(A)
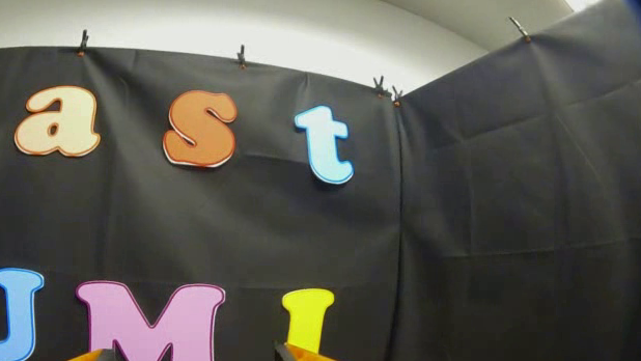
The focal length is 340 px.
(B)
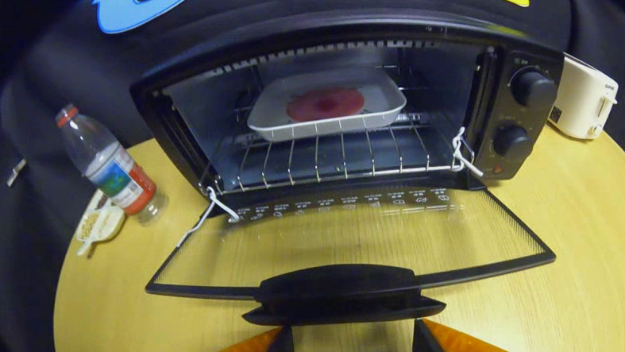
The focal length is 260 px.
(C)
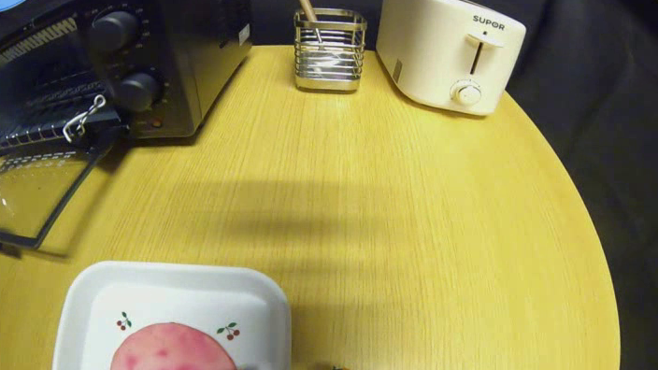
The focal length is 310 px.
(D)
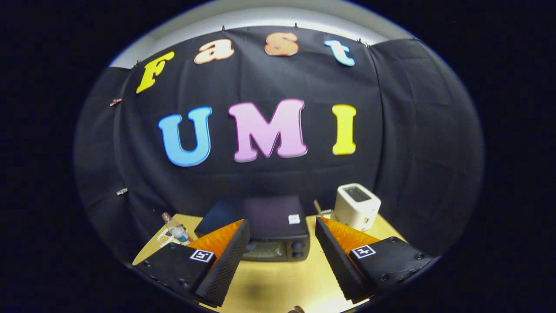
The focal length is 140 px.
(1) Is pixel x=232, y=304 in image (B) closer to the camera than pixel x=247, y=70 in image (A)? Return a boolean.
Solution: True
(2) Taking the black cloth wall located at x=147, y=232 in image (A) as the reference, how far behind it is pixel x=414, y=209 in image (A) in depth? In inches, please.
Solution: 17.7
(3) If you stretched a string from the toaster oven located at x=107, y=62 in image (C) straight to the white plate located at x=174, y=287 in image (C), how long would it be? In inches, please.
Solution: 8.0
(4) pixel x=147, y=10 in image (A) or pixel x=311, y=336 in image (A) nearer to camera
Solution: pixel x=311, y=336 in image (A)
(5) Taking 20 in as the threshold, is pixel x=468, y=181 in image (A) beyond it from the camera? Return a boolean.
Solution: True
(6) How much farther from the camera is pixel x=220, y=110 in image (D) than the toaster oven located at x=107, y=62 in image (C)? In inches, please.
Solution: 17.3
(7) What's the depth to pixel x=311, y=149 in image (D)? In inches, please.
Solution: 28.2
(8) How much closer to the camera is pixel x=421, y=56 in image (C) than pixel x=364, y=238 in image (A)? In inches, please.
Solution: 29.8
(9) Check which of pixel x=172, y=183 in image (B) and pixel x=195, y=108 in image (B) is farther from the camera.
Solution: pixel x=172, y=183 in image (B)
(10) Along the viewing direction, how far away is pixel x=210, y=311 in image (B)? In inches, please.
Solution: 8.4
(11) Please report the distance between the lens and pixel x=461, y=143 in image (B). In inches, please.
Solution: 7.7
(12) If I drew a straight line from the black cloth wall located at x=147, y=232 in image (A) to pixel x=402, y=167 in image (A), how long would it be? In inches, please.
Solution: 36.4
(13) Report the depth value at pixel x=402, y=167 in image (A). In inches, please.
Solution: 49.8
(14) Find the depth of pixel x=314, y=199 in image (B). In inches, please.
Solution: 9.7
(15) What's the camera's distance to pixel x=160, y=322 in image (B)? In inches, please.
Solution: 8.4
